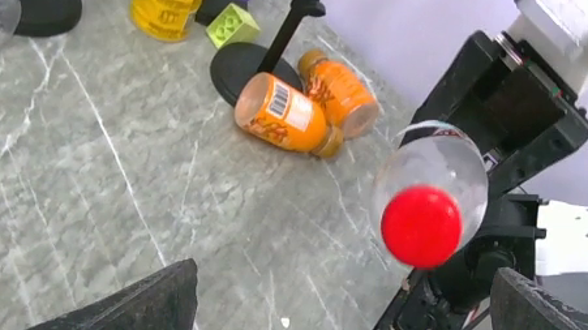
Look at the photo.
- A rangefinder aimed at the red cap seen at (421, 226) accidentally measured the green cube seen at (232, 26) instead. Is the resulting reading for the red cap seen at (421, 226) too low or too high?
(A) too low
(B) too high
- (B) too high
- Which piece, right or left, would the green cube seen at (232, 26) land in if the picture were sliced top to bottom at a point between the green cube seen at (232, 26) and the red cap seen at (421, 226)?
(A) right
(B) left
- (B) left
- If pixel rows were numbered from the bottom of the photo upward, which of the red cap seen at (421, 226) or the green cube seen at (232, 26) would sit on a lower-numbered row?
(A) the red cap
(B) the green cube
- (A) the red cap
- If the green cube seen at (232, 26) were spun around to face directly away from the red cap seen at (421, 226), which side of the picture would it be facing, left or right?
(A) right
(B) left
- (B) left
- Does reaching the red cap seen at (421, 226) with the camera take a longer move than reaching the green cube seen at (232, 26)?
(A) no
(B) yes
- (A) no
